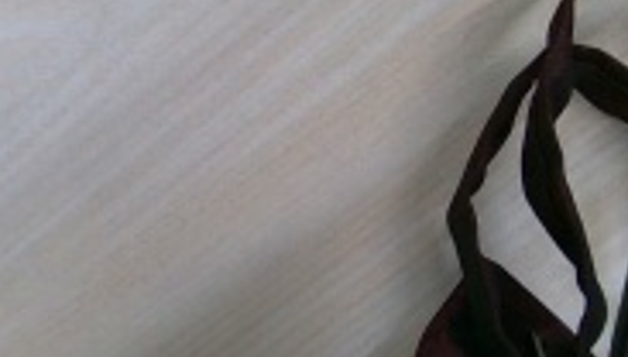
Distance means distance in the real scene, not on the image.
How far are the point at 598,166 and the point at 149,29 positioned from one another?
0.344 feet

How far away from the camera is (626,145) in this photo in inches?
7.04

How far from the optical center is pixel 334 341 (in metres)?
0.16

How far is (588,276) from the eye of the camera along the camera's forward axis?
16.8 cm

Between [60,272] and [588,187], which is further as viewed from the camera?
[588,187]

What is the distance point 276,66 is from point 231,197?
0.03 meters

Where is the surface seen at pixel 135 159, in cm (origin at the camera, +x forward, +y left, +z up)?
(16.2, 4.0, 0.4)

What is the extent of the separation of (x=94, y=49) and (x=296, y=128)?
49mm

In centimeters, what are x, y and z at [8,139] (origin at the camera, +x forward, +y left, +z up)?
(15.9, 6.8, 0.9)

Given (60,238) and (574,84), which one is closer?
(60,238)

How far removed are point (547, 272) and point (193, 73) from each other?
8.9 cm

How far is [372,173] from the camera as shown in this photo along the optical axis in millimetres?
169

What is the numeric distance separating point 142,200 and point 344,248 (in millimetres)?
46

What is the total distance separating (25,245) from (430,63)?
9.9 cm

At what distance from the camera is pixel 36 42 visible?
0.16 metres

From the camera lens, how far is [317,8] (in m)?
0.17

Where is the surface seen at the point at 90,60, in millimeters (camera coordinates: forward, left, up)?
(165, 50, 27)

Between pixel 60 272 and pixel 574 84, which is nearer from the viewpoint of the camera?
pixel 60 272

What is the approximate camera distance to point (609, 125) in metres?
0.18

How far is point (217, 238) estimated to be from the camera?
0.16m

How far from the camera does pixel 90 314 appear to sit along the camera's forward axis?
15.5cm
